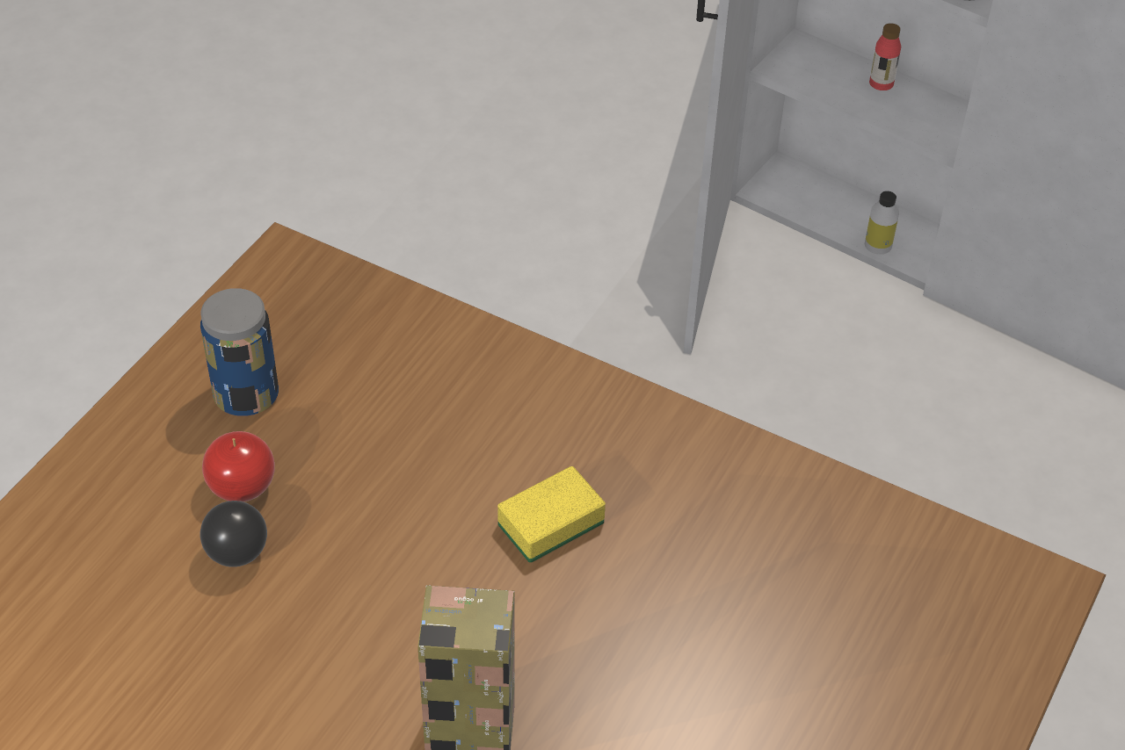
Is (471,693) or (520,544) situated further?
(520,544)

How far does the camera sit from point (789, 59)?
10.932 ft

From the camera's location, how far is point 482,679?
1600 mm

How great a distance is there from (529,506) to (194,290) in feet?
5.373

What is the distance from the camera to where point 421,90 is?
3.748 meters

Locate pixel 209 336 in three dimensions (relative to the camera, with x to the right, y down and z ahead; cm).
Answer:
(-36.8, -4.0, 190.8)

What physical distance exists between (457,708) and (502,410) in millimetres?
450

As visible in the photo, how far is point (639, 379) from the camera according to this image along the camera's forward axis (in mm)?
2039

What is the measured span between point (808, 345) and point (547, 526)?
1519mm

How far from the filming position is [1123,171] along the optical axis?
2.942 m

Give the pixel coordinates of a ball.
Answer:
(233, 533)

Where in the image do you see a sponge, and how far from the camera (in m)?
(551,514), 1.867 m

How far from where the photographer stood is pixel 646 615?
1828 millimetres

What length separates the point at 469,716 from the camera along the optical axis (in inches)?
64.83

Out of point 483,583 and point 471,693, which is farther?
point 483,583

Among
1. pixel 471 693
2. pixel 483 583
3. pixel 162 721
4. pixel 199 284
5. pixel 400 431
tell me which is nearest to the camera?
pixel 471 693

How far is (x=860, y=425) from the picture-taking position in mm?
3165

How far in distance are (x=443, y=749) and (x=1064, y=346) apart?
1.895m

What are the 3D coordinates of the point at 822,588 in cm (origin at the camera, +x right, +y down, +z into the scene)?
(26.3, 21.7, 185.4)
